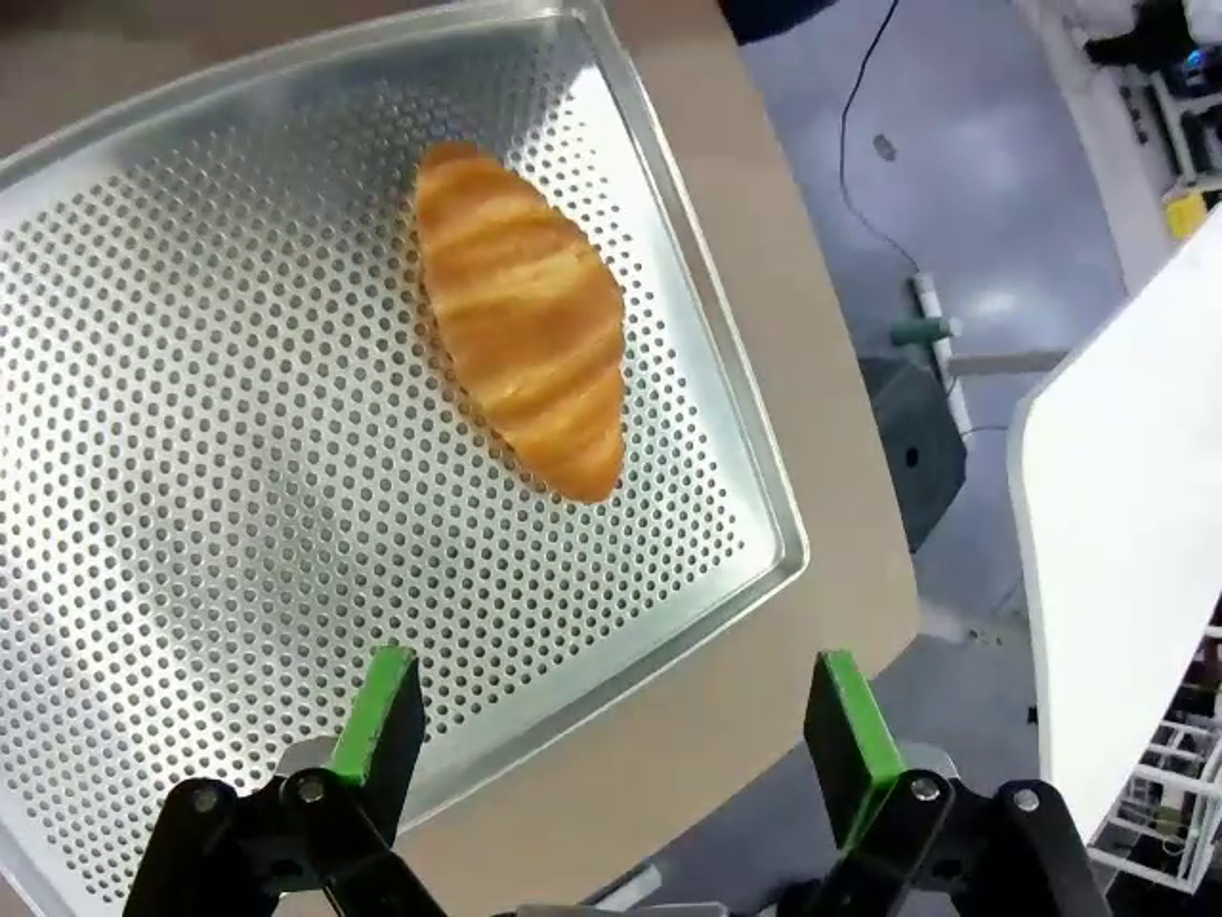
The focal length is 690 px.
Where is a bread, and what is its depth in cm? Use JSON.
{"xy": [520, 344], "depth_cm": 22.9}
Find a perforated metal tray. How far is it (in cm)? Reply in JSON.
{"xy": [193, 480], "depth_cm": 21.9}
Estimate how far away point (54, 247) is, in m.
0.19
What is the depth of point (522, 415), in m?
0.24
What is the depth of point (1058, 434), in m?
0.48
